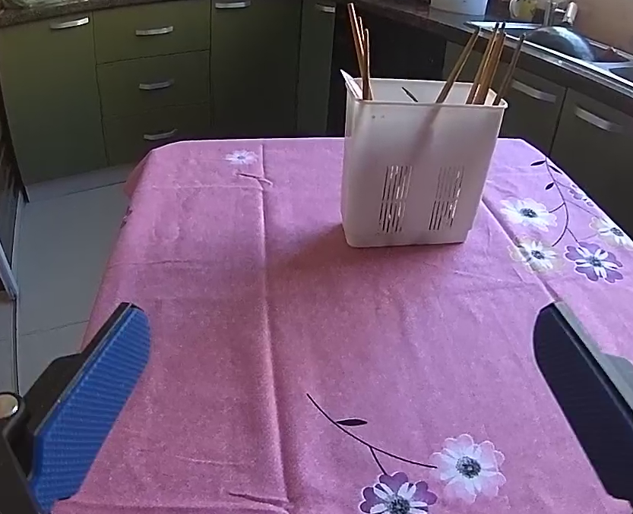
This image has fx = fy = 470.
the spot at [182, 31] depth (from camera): 161 centimeters
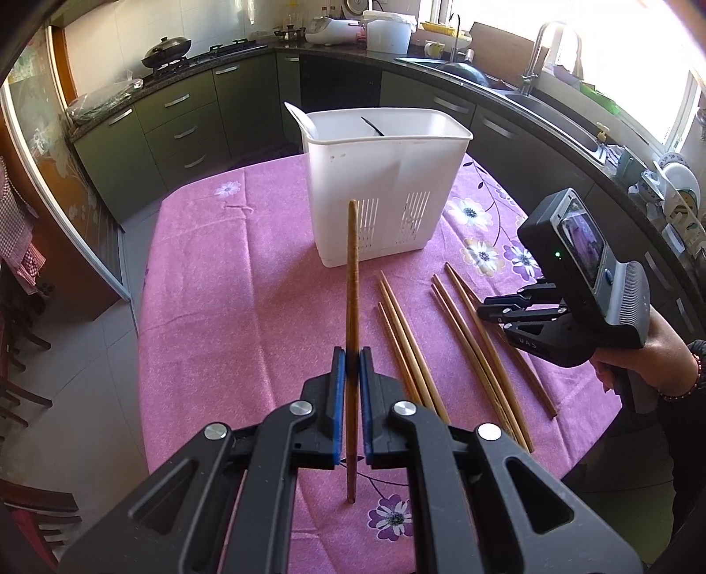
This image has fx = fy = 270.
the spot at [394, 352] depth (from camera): 25 centimeters
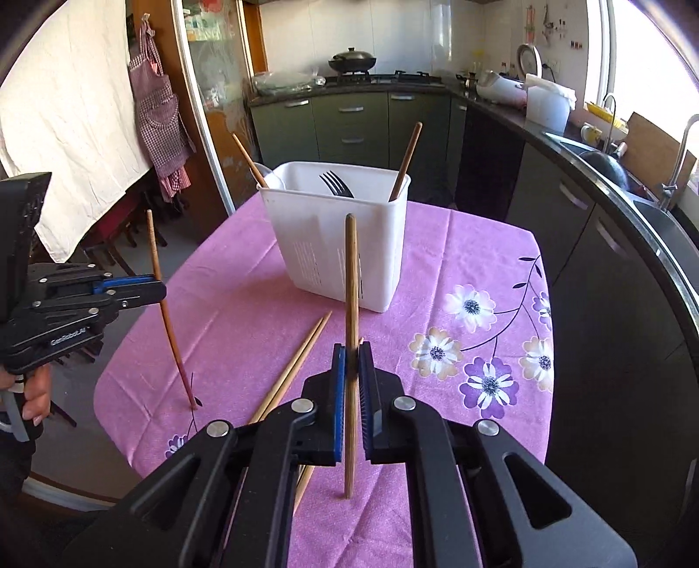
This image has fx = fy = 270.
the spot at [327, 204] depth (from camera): 22 centimeters
